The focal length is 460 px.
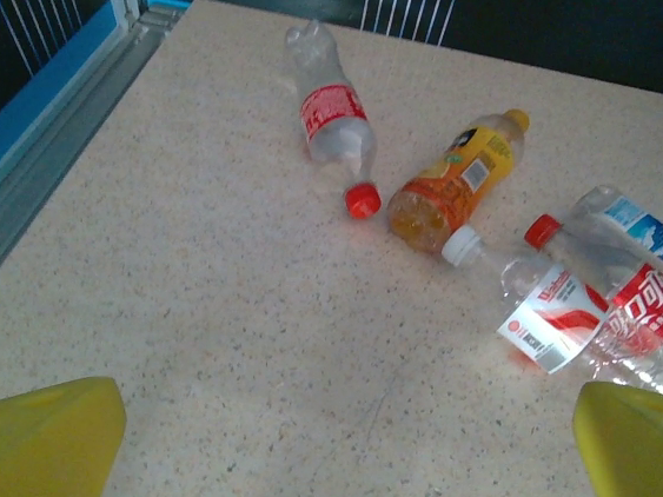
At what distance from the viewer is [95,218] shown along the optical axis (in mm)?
381

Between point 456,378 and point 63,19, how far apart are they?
0.569m

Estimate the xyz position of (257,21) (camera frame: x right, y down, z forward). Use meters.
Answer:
(-0.099, -0.302, 0.602)

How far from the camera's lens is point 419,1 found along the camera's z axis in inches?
23.16

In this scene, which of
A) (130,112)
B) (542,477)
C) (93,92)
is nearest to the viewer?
(542,477)

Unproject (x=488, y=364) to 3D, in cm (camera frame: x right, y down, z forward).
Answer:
(12.0, 8.8, 34.9)

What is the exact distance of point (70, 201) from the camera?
15.29 inches

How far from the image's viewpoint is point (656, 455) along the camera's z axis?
6.9 cm

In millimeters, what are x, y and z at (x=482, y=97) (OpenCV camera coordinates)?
(190, -190, 567)

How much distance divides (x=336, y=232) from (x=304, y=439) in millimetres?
176

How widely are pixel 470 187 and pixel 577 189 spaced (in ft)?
0.595

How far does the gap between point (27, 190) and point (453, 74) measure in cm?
49.9

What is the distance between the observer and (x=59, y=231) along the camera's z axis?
1.213 ft

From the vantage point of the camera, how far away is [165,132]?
454mm

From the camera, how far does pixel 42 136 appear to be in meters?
0.458

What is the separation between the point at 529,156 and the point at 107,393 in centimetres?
51.2

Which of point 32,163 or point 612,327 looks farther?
point 32,163

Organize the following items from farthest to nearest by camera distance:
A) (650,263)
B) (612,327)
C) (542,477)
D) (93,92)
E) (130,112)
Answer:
(93,92) > (130,112) > (650,263) > (612,327) > (542,477)

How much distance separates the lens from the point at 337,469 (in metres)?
0.292

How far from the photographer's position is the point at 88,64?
1.787ft

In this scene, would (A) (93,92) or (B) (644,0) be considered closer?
(A) (93,92)

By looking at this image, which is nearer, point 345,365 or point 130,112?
point 345,365

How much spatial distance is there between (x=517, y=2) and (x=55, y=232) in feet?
1.933
